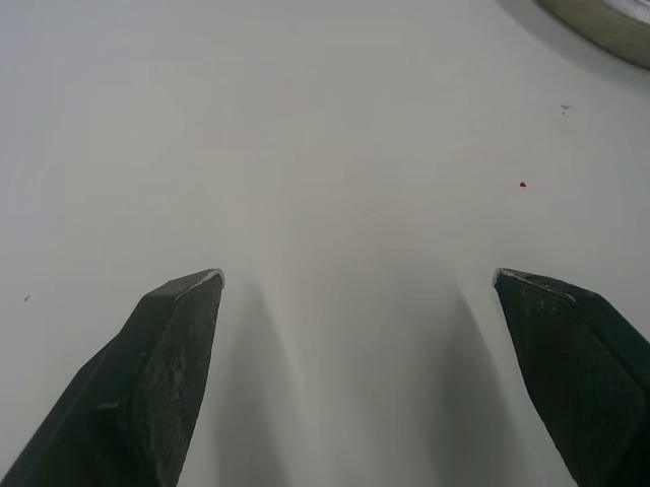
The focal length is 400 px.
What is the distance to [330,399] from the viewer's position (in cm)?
10.7

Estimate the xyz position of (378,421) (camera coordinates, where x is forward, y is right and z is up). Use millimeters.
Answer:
(104, 14, -46)

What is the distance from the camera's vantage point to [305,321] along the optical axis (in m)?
0.117

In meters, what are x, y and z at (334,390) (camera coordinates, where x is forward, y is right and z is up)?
(0.108, 0.002, -0.040)

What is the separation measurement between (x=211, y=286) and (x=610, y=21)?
171 millimetres

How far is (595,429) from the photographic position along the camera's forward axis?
0.064 m

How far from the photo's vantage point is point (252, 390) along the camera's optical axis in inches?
4.30

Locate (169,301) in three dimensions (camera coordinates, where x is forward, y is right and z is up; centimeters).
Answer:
(7.3, -2.8, -1.1)

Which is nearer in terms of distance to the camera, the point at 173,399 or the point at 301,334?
the point at 173,399

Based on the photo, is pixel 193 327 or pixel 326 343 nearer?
pixel 193 327

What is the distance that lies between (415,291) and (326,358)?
3.3cm

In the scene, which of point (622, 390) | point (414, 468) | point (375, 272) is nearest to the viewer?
point (622, 390)

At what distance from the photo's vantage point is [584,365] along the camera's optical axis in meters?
0.067

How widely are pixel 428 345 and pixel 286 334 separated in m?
0.040

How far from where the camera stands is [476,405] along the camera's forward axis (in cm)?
10.3

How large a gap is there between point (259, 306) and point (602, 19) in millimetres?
164

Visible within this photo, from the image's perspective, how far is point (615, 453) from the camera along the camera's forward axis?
6.0 centimetres

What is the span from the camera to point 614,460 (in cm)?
6.0

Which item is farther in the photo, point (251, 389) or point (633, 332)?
point (251, 389)

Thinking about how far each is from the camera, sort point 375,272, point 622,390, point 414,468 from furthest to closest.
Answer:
point 375,272
point 414,468
point 622,390

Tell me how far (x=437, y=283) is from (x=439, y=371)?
0.025m

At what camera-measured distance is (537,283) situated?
83 millimetres
